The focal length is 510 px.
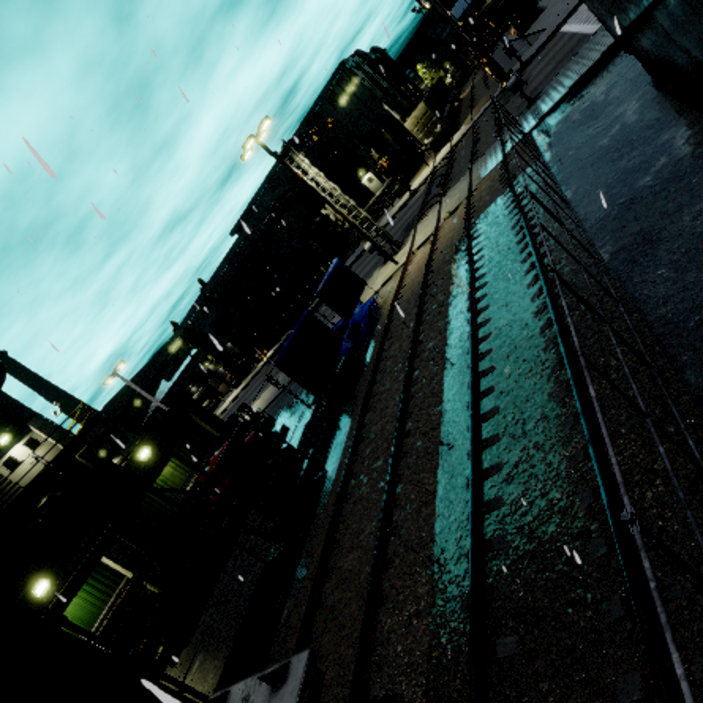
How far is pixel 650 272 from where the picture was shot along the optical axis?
9303 millimetres

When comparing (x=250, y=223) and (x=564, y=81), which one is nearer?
(x=564, y=81)

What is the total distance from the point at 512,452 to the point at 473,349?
4.07m

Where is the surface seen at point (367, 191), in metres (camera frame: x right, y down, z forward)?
(2.00, -19.72, 65.54)

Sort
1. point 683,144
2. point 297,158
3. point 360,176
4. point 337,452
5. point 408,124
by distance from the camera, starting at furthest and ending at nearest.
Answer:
point 360,176 > point 408,124 > point 297,158 > point 337,452 > point 683,144

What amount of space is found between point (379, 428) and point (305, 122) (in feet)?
240

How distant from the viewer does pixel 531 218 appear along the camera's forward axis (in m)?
15.1

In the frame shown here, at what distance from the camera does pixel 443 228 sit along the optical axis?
25.3 meters

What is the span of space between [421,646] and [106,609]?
1423 cm

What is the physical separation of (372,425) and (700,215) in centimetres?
892

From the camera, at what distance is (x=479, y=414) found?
387 inches

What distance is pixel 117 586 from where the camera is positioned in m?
17.3

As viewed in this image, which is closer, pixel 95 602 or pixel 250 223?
pixel 95 602

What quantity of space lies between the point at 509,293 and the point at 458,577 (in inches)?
306

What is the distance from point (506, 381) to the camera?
1001 cm

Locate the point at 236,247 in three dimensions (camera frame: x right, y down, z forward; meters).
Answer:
(-12.58, -11.18, 56.31)

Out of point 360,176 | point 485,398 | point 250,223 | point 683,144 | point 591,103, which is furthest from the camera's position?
point 360,176

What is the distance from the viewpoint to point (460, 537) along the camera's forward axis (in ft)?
25.7

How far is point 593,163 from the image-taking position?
48.5 feet

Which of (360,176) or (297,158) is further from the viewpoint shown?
(360,176)

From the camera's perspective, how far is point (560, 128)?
2004cm

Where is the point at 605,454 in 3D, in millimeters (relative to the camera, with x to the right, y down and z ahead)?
(3298, 1348, 6506)

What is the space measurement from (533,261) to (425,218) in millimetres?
18915
